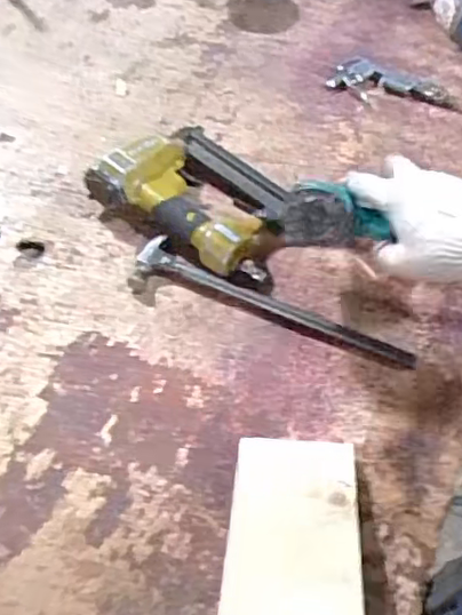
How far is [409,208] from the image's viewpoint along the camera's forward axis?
0.560 meters

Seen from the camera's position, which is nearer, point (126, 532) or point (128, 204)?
point (126, 532)

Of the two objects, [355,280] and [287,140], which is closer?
[355,280]

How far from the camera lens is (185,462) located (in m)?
0.621

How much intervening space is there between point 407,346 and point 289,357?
11.6cm

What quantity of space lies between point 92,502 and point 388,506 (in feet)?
0.824

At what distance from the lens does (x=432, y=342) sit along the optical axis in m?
0.678

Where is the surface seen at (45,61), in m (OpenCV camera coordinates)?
(-0.251, -0.334, 0.949)

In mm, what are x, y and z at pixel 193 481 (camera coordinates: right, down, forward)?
(-32, 150, 612)

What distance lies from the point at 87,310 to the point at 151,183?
0.154m

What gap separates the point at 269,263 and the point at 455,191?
0.752 ft

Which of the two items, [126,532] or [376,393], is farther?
[376,393]

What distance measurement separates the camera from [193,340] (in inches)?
27.19

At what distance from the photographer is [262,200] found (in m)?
0.779

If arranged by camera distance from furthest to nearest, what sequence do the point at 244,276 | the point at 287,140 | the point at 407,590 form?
the point at 287,140 → the point at 244,276 → the point at 407,590

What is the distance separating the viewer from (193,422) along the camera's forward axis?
25.31 inches

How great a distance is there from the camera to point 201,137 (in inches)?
31.91

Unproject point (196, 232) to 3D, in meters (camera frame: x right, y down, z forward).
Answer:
(-0.036, -0.079, 0.731)

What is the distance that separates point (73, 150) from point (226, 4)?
351mm

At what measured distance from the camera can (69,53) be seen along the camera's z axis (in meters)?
0.955

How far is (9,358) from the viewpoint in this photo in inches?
26.93

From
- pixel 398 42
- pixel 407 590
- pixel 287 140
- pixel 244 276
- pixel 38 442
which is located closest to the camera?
pixel 407 590

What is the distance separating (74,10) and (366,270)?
24.37 inches
